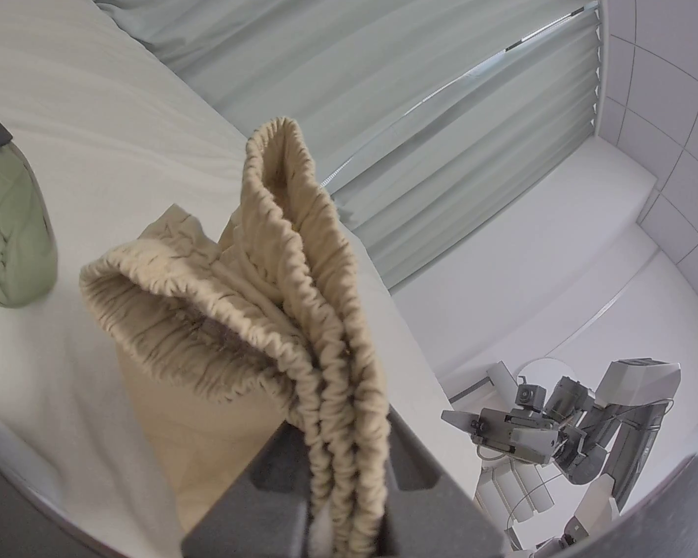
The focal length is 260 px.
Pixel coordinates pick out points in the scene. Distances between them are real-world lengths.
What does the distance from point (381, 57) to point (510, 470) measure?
2.939 meters

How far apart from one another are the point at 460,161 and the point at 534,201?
1.076 m

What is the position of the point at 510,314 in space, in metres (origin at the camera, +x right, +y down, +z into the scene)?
(1.387, 0.320, 1.994)

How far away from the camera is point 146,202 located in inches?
11.16

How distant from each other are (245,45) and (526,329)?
2.744 meters

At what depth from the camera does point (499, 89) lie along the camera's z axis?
1.112 meters

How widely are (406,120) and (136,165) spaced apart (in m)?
1.253

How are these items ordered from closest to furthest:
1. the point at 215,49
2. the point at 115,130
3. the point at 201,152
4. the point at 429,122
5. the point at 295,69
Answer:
the point at 115,130
the point at 201,152
the point at 215,49
the point at 295,69
the point at 429,122

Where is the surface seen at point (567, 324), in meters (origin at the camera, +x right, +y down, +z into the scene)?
(1.970, 0.437, 1.883)

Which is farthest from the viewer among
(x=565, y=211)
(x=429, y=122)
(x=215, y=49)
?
(x=565, y=211)

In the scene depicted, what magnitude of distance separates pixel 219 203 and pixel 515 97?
1779 millimetres

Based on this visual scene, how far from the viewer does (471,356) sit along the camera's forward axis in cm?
214.7

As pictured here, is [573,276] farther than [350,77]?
Yes

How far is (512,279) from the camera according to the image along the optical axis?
199.8 centimetres

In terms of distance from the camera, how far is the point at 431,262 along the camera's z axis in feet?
7.441

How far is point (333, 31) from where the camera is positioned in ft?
2.424

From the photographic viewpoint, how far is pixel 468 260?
215.3cm

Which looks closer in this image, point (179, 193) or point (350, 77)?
point (179, 193)

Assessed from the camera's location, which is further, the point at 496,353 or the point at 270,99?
the point at 496,353

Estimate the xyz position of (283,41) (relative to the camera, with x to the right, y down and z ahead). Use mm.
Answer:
(-244, -905, 717)

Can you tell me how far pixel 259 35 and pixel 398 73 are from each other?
0.637m

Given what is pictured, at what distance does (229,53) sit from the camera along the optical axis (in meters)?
0.685

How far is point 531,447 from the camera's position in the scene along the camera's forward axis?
0.636 ft
